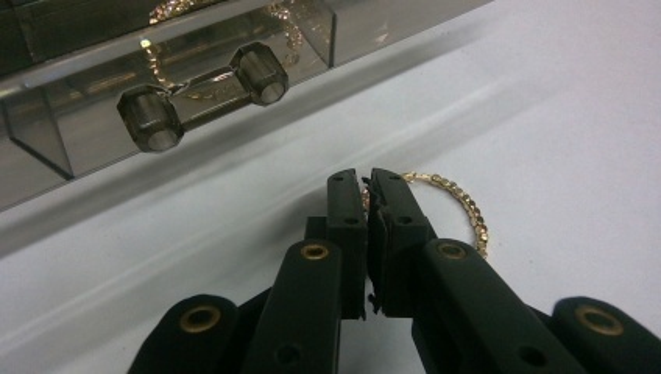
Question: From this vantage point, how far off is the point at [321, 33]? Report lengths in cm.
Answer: I'd say 8.4 centimeters.

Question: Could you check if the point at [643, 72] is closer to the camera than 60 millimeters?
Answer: no

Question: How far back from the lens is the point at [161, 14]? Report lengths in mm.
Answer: It's about 98 millimeters away.

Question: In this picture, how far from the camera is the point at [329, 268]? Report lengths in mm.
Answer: Looks like 66 millimeters.

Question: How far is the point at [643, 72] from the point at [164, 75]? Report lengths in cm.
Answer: About 19.3 centimeters, straight-line.

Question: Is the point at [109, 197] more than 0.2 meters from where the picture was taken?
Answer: no

